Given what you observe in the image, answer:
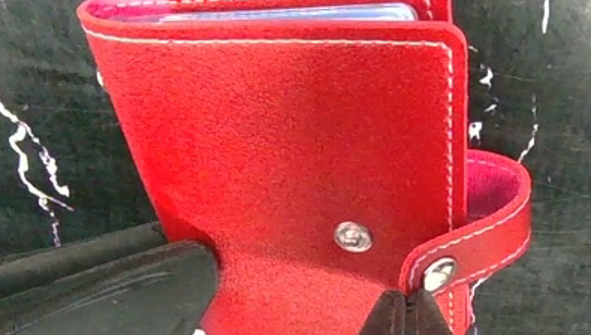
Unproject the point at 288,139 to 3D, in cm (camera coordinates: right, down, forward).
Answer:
(-0.1, -0.6, 13.9)

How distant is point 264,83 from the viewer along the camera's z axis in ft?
0.433

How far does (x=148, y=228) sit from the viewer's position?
17.6 cm

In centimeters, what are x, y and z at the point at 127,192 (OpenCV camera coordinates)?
(-4.3, 0.7, 18.1)

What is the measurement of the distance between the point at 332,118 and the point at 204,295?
0.185 feet

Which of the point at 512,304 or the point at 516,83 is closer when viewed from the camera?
the point at 516,83

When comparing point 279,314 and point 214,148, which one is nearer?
point 214,148

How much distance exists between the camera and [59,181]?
18.4cm

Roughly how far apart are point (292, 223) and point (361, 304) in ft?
0.099

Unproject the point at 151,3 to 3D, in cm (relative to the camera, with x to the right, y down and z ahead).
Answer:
(-2.8, -3.3, 14.3)

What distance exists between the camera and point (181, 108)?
0.139 m

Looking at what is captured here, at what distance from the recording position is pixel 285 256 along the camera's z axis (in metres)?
0.160

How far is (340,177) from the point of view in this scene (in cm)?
14.2

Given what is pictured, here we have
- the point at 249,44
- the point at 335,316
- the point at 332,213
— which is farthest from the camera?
the point at 335,316

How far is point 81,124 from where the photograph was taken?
0.562ft

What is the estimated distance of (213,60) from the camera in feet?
0.430

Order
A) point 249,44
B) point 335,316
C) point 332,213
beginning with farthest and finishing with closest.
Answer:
point 335,316, point 332,213, point 249,44

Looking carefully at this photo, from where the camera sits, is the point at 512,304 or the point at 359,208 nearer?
the point at 359,208

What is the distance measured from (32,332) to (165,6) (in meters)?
0.070

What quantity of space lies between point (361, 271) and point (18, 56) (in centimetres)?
9.3

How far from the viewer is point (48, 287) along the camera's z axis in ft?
0.473

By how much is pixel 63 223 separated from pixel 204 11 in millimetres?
84

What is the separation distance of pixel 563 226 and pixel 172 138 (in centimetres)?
9.6
